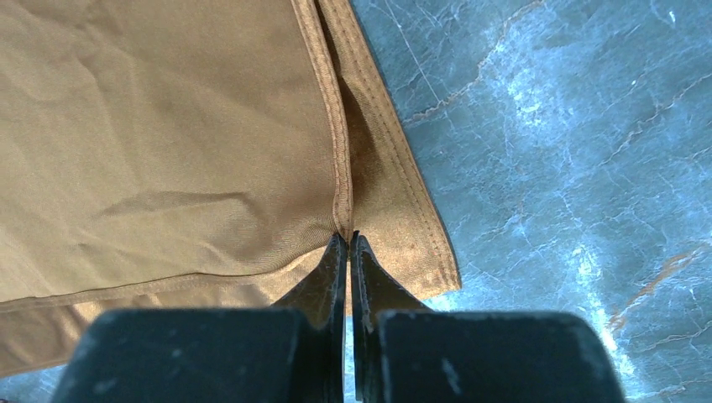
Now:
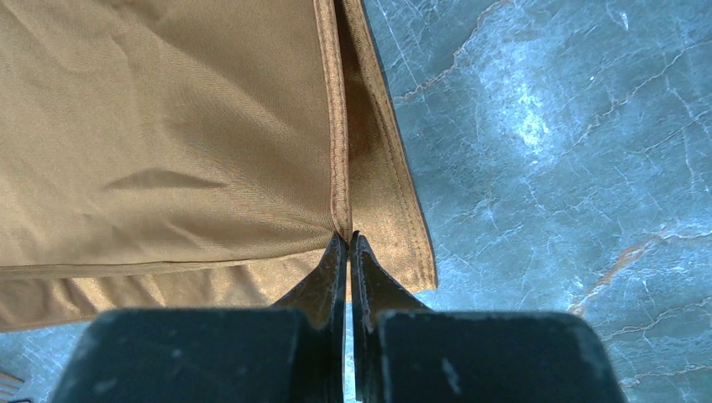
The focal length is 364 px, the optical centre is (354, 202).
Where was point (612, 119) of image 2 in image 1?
[656, 125]
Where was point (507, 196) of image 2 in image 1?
[540, 210]
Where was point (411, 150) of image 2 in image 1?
[435, 169]
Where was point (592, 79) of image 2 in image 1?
[634, 83]
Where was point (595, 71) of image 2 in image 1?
[638, 75]
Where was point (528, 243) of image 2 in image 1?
[563, 256]
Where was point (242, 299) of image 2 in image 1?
hidden
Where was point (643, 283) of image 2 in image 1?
[690, 291]
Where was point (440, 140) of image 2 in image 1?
[465, 157]
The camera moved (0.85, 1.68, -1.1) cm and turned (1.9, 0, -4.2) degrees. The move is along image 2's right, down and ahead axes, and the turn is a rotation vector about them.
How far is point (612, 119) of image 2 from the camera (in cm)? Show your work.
Same point in image 1: (656, 125)
Lens distortion: small
With the camera's turn undone = (656, 125) rotated by (-1.9, 0, 4.2) degrees = (659, 160)
Parallax in x = 659 - 612 = 47 px
Pixels from centre = 659 - 354 = 305 px
Depth = (focal length * move right - pixels from centre * move ahead) / parallax = (364 * 0.85 - 305 * (-1.1)) / 47 = (309.4 - (-335.5)) / 47 = 644.9 / 47 = 13.7 cm
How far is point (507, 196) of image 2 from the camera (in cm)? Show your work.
Same point in image 1: (540, 210)
Lens distortion: small
With the camera's turn undone = (540, 210) rotated by (-1.9, 0, 4.2) degrees = (539, 236)
Parallax in y = 236 - 196 = 40 px
Pixels from centre = 236 - 202 = 34 px
Depth = (focal length * move down - pixels from centre * move ahead) / parallax = (364 * 1.68 - 34 * (-1.1)) / 40 = (611.52 - (-37.4)) / 40 = 648.92 / 40 = 16.2 cm
